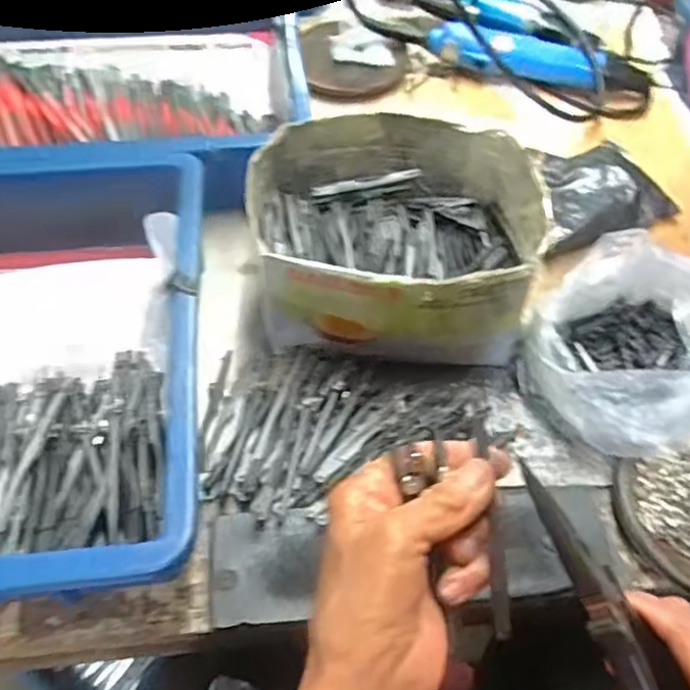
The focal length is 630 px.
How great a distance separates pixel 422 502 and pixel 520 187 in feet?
0.829

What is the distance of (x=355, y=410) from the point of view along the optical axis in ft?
1.293

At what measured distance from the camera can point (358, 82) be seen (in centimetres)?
60.7

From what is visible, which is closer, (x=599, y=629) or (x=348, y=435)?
(x=599, y=629)

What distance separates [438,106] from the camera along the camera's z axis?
59.8 cm

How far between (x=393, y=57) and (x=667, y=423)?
0.433 metres

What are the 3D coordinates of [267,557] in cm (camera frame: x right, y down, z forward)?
(-4.2, 11.5, 34.2)

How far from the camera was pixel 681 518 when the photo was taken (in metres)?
0.360

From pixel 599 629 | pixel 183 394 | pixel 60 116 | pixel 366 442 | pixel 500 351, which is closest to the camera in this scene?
pixel 599 629

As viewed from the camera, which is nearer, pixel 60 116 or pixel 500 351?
pixel 500 351

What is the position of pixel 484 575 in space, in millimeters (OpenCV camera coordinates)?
(59, 97, 267)

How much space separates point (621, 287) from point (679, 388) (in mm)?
70

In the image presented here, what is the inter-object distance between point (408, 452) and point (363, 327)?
0.126 m

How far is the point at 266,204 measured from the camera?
413 mm

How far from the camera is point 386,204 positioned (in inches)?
17.72

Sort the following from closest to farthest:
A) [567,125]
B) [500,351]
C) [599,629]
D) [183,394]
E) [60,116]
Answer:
[599,629] → [183,394] → [500,351] → [60,116] → [567,125]

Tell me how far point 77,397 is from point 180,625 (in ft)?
0.437

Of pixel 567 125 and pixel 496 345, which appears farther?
pixel 567 125

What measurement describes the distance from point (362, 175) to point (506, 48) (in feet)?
0.767

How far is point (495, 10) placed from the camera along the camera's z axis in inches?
24.55

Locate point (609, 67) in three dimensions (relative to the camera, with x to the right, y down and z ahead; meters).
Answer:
(0.252, -0.264, 0.603)

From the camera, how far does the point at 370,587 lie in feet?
0.744

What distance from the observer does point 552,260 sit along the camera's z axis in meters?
0.487
